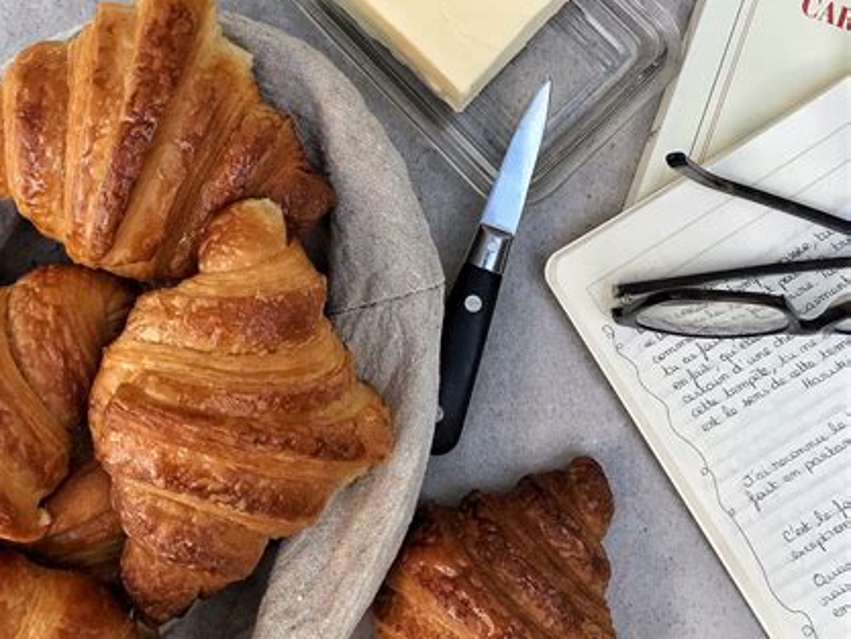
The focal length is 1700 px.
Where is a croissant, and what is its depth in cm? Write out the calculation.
Position in the image: (229, 413)
Endpoints: (168, 617), (278, 209)
Span in the image = √((278 - 168)² + (617 - 209)²) = 423 px
Actual span ≈ 13.8 cm
Distance from the camera = focal length × actual span / span in the image = 1700 × 13.8 / 423 = 55.5 cm
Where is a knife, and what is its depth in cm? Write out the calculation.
Position in the image: (484, 274)
Endpoints: (435, 450), (545, 82)
Span in the image = √((545 - 435)² + (450 - 82)²) = 384 px
Actual span ≈ 14.6 cm
Distance from the camera = focal length × actual span / span in the image = 1700 × 14.6 / 384 = 64.6 cm
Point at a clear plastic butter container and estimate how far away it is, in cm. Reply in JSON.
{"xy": [566, 50], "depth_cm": 67.4}
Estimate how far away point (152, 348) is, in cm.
55.6
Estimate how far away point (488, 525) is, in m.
0.626
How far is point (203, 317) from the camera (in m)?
0.555
